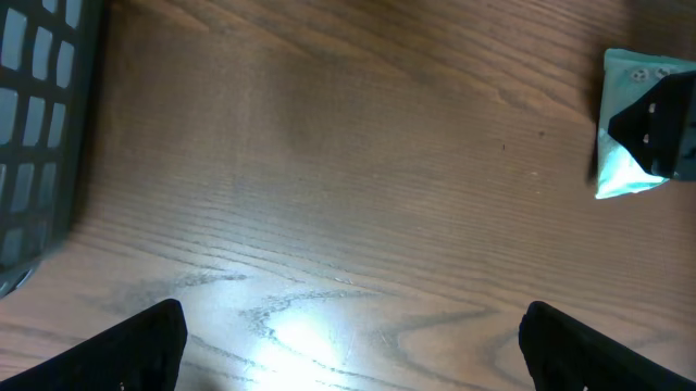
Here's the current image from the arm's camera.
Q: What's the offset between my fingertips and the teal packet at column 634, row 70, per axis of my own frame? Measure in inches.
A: right: 9.5 inches, up: 1.5 inches, forward: 9.6 inches
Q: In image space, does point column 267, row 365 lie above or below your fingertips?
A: below
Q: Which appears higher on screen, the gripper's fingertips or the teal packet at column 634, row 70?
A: the teal packet at column 634, row 70
